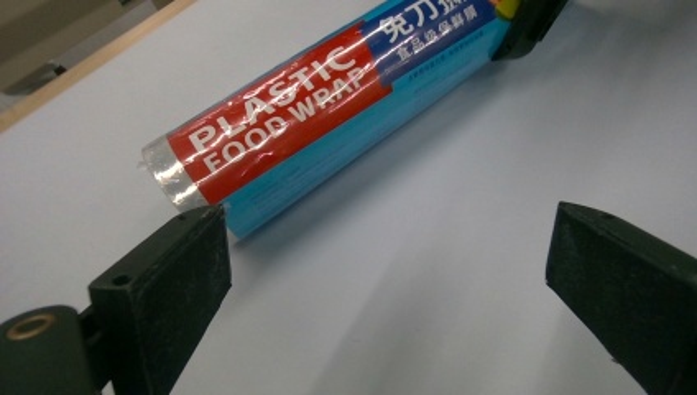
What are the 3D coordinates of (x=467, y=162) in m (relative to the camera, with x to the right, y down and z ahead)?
(0.062, -0.019, 0.187)

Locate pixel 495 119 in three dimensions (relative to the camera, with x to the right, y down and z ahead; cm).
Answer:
(8.3, -4.4, 20.1)

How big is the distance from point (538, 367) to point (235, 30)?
343 millimetres

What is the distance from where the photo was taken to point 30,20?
39.38 inches

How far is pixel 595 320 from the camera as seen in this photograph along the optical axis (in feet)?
0.264

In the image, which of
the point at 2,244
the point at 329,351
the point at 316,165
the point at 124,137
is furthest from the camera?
the point at 124,137

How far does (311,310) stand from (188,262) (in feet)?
0.286

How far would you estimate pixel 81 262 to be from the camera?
19.5 centimetres

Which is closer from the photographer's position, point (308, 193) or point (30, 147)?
point (308, 193)

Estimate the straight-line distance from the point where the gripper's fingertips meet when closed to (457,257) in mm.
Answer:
60

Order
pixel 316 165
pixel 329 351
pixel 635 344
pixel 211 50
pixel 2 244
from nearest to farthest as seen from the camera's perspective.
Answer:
pixel 635 344
pixel 329 351
pixel 316 165
pixel 2 244
pixel 211 50

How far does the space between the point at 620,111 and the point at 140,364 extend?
0.762 feet

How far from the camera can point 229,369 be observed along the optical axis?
14.7 centimetres

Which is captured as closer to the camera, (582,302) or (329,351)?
(582,302)

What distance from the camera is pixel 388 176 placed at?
0.191 metres

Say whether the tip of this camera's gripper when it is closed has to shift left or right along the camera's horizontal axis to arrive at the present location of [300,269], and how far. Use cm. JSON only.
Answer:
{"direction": "left", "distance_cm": 3.2}

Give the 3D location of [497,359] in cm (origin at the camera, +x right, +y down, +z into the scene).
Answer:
(5.4, 5.9, 13.0)

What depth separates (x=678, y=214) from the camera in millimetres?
149

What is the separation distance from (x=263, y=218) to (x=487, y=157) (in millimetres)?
118

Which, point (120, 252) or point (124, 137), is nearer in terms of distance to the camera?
point (120, 252)

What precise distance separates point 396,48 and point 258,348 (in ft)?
0.485

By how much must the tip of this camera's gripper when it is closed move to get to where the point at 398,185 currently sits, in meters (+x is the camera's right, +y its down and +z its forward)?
(0.016, -0.014, 0.073)

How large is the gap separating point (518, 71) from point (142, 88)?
0.290 m

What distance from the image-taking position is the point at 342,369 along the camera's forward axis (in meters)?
0.138

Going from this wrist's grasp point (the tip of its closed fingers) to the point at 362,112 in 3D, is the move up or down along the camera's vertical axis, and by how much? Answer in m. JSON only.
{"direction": "up", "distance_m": 0.047}

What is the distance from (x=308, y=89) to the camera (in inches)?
6.25

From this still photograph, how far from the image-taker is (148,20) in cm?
43.4
